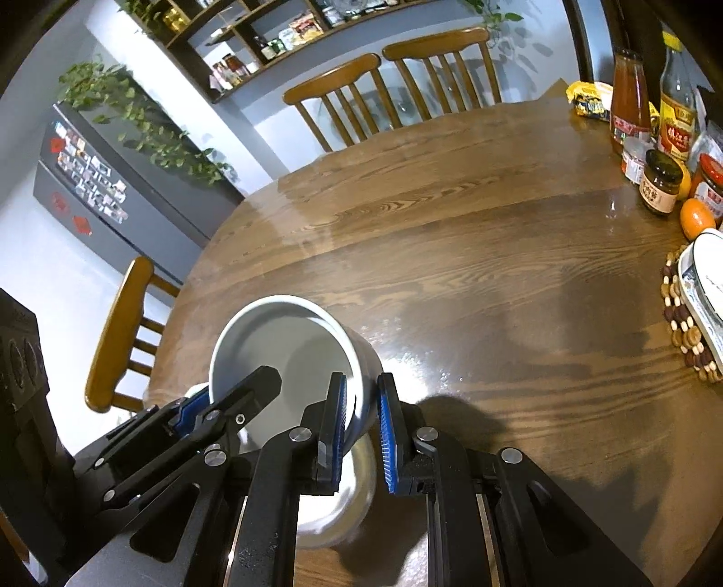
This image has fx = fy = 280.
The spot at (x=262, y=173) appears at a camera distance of 51.3 in.
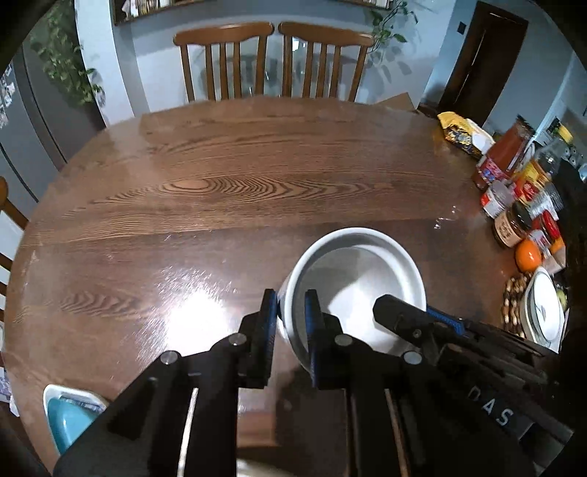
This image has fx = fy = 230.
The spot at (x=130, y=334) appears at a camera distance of 6.6 in.
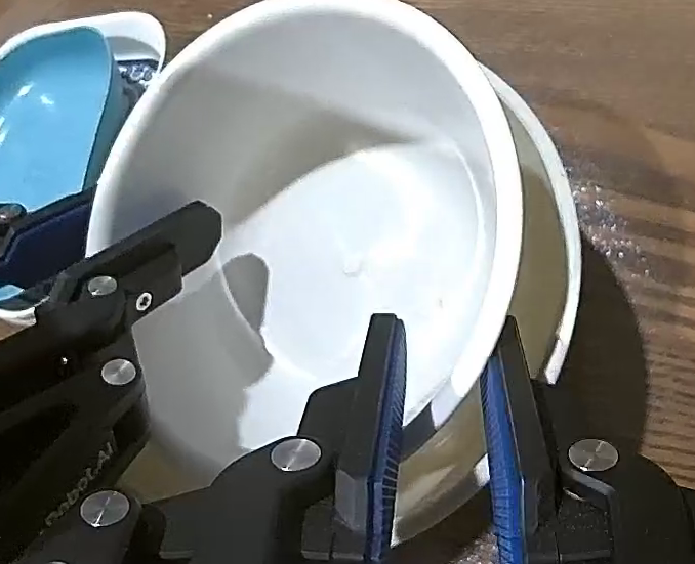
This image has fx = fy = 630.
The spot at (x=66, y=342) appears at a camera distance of 4.7 in.
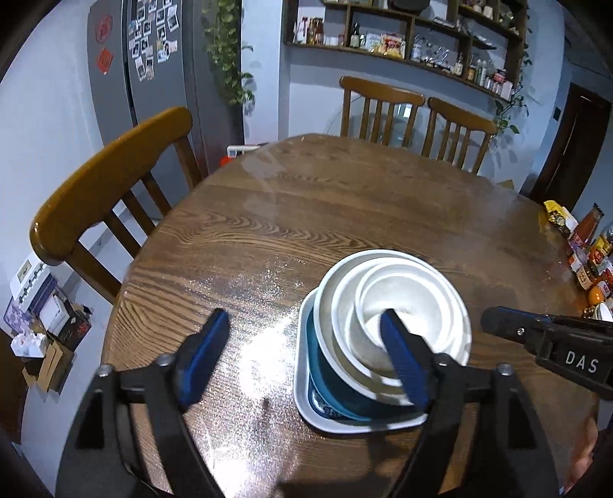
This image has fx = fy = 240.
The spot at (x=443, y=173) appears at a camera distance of 20.4 in.
